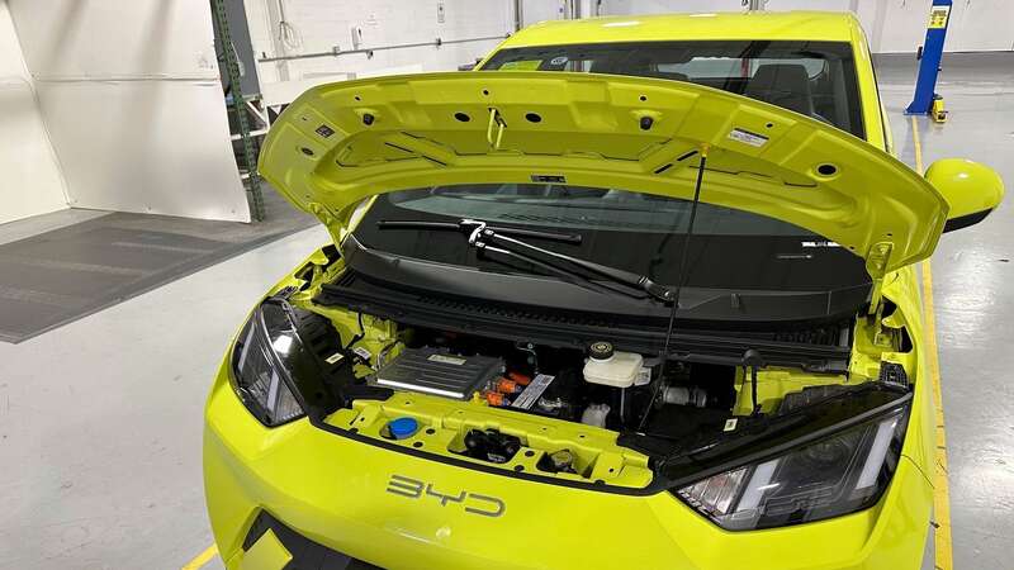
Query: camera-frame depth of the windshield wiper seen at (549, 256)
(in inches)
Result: 68.1 inches
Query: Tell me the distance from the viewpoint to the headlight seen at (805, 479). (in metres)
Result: 1.311 metres
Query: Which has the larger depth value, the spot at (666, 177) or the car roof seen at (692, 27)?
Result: the car roof seen at (692, 27)
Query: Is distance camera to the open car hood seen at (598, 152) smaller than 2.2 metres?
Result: yes
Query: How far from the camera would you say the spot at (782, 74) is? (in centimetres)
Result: 213.9 centimetres
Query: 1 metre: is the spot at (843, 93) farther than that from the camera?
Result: yes
